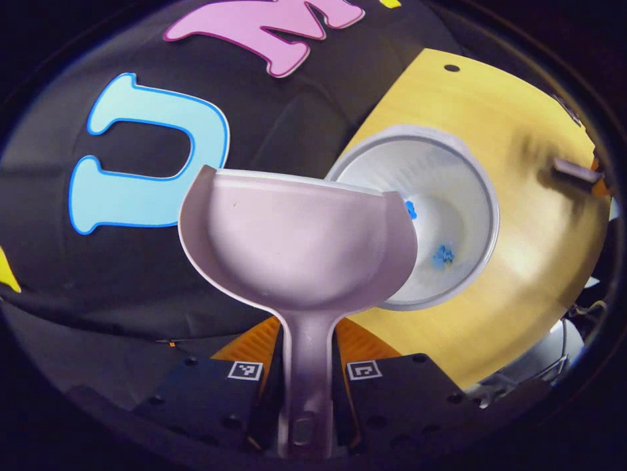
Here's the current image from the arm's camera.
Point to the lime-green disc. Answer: lime-green disc not found
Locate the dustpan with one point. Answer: (297, 242)
